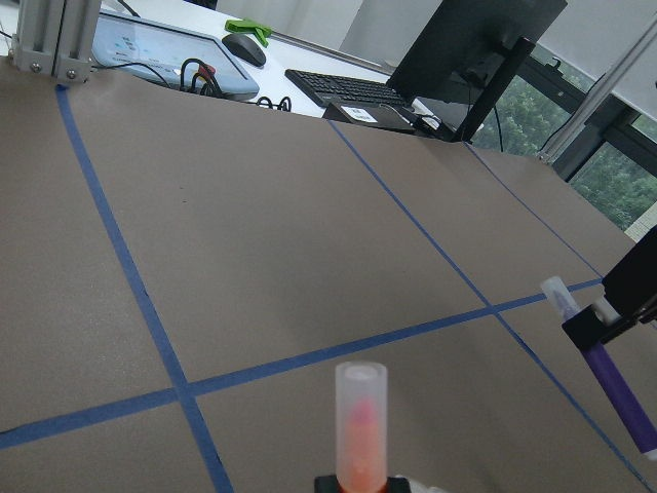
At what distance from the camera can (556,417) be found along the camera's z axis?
477 millimetres

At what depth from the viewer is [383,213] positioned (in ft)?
2.05

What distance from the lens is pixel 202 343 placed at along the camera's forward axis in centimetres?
33.9

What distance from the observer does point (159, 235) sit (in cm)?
39.7

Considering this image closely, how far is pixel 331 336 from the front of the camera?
40.8 cm

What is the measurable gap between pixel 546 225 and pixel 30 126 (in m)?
0.85

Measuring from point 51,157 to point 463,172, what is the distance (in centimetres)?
70.8

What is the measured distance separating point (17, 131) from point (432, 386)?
0.42 meters

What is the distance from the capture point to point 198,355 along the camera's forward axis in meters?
0.33

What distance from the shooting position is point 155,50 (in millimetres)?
836

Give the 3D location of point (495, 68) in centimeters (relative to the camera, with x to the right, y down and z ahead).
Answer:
(40.4, -43.7, 115.5)

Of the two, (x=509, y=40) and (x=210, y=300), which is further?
(x=509, y=40)

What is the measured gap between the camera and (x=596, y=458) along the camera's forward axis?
45.9 cm

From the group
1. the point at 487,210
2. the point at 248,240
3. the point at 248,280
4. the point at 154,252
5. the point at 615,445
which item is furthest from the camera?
the point at 487,210

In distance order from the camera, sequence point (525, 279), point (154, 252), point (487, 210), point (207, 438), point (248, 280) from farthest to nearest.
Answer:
point (487, 210) > point (525, 279) > point (248, 280) > point (154, 252) > point (207, 438)

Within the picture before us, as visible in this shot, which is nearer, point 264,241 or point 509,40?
point 264,241

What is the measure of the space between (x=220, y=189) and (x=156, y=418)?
261 mm

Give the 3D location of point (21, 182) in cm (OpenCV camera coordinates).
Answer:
(-23.8, -5.1, 36.8)

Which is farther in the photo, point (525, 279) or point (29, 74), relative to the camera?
point (525, 279)

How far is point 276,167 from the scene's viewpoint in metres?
0.58

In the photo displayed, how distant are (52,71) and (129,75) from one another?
0.10 meters

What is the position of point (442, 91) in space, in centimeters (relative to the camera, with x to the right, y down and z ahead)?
(26.5, -36.3, 110.3)
